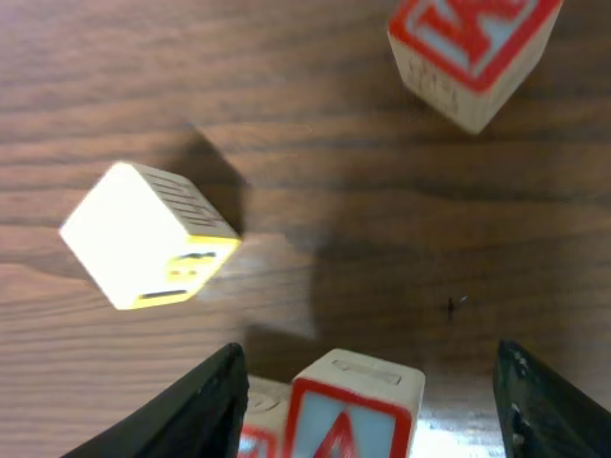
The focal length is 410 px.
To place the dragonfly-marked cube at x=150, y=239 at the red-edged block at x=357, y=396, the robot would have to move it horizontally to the right in the image.
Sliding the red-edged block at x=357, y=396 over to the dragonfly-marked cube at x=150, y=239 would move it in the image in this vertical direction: up.
